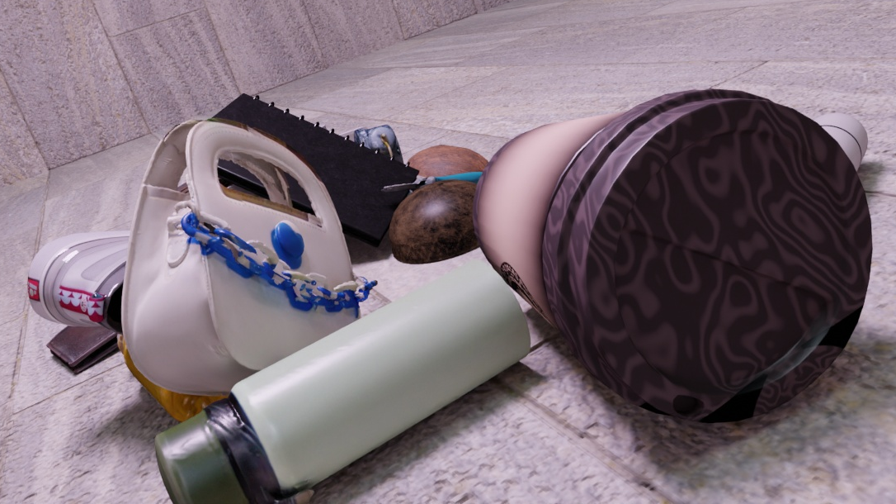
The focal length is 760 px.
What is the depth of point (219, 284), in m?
0.50
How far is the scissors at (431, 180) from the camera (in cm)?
85.6
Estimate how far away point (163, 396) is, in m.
0.61
